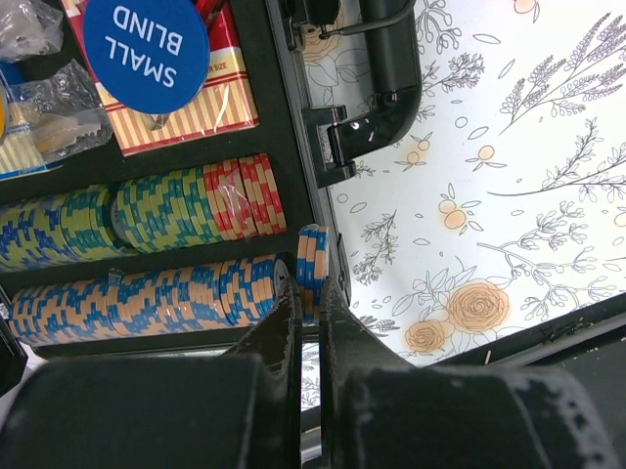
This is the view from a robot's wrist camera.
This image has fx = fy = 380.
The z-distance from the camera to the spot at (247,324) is 20.3 cm.
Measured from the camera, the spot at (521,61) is 19.4 cm away.
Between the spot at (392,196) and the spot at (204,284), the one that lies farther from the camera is the spot at (392,196).
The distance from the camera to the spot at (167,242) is 18.7 cm.
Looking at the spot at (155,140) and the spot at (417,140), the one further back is the spot at (417,140).
